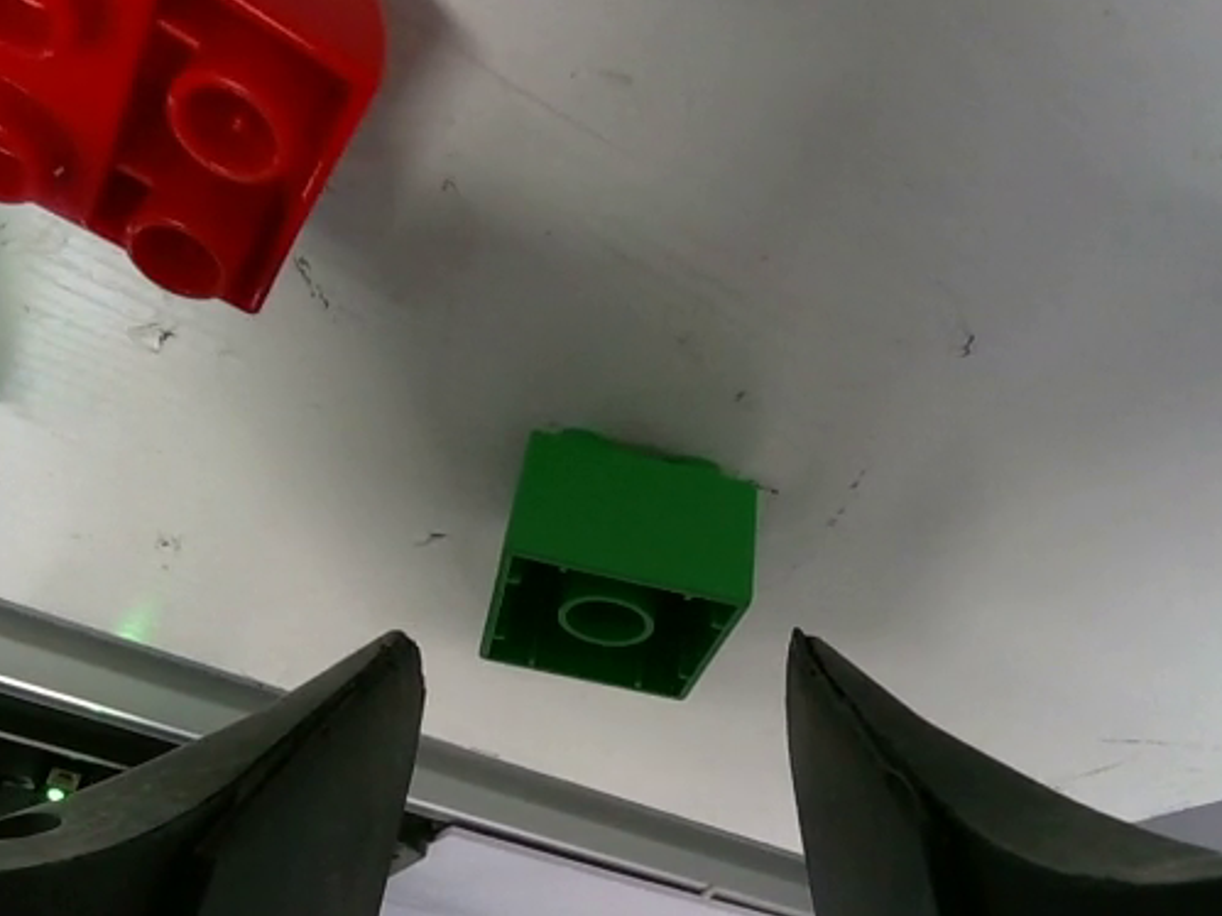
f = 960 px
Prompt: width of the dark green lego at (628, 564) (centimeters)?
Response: 3.1 cm

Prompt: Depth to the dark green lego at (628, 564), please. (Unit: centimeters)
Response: 12.0 cm

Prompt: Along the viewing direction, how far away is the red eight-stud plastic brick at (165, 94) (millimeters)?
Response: 77 mm

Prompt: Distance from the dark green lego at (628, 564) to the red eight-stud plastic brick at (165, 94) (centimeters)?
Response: 6.9 cm

